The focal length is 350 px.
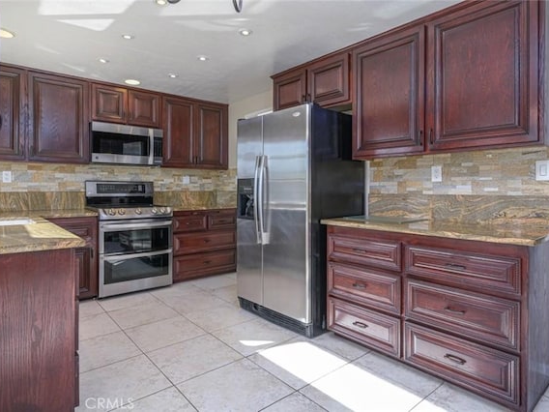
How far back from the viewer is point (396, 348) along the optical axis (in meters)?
2.14

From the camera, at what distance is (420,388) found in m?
1.91

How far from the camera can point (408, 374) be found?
2.06 m

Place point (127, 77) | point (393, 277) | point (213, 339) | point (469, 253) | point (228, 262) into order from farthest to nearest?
point (228, 262) → point (127, 77) → point (213, 339) → point (393, 277) → point (469, 253)

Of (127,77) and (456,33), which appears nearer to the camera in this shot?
(456,33)

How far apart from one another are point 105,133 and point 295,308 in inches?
106

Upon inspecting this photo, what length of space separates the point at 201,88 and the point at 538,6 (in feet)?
10.2

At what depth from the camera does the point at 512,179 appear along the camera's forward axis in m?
2.16

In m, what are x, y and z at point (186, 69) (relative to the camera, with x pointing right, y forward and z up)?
(-0.84, 3.35, 1.30)

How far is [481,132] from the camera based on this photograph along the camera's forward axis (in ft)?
6.60

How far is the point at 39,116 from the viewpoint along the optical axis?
3.42 metres

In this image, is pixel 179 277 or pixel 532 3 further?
pixel 179 277

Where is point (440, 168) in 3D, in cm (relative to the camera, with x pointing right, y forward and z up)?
(121, 253, 27)

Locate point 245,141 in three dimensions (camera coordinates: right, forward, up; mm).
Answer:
(-247, 3050, 559)

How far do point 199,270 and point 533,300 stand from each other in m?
3.32

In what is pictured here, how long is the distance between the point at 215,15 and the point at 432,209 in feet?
6.69

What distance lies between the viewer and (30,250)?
1384 millimetres

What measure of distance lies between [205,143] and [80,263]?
202cm

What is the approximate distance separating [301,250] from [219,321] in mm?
952

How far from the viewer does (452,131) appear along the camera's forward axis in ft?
7.01

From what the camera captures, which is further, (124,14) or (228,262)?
(228,262)

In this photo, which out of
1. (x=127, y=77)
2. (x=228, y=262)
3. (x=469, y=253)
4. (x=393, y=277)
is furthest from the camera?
(x=228, y=262)

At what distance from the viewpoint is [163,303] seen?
11.1ft
